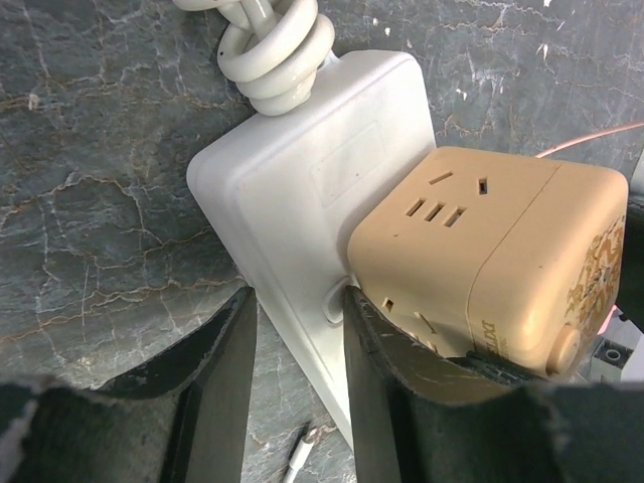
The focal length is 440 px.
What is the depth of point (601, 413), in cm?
3.2
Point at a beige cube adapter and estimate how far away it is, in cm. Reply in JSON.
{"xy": [486, 246], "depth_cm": 11.1}
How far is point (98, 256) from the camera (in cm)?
12.4
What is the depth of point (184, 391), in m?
0.067
